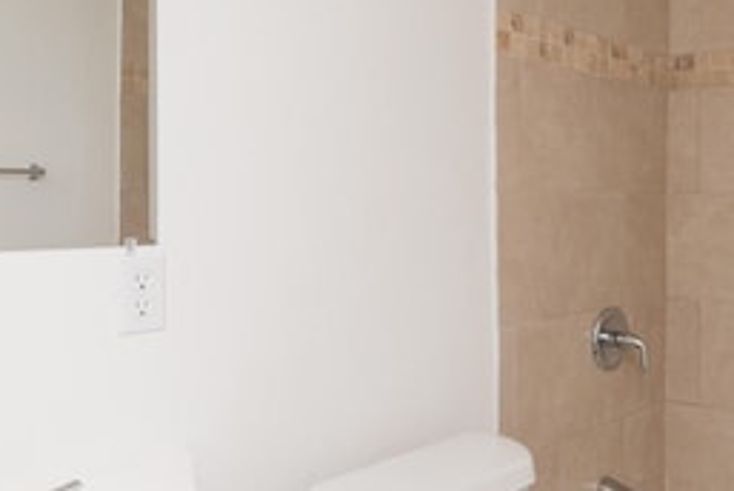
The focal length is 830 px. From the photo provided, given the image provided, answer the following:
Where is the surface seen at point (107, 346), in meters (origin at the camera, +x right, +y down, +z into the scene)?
(-0.33, 0.13, 1.26)

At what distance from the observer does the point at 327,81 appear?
148cm

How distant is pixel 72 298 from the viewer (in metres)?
1.24

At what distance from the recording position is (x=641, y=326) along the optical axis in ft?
7.12

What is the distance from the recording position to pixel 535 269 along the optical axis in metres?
1.87

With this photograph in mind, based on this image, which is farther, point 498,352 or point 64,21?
point 498,352

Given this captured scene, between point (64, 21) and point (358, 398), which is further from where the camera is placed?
point (358, 398)

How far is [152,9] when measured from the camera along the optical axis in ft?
4.21

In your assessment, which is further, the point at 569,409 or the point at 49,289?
the point at 569,409

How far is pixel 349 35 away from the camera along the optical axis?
4.97 ft

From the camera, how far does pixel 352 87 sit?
153 centimetres

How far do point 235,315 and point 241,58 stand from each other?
402 millimetres

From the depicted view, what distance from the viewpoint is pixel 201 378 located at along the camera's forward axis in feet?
4.46

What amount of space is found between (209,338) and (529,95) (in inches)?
35.3

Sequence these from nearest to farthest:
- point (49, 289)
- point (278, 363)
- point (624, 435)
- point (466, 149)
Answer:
1. point (49, 289)
2. point (278, 363)
3. point (466, 149)
4. point (624, 435)

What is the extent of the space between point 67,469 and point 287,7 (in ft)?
2.46

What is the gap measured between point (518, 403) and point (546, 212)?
438 millimetres

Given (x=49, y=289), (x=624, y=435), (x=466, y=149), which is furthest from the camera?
(x=624, y=435)

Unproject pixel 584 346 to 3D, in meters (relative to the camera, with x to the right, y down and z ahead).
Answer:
(0.54, 0.25, 2.00)

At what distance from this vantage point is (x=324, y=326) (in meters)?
1.51

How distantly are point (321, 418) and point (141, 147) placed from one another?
54 cm

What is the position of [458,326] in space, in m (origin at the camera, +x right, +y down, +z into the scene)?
(0.20, 0.17, 1.74)

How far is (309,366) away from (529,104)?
78cm
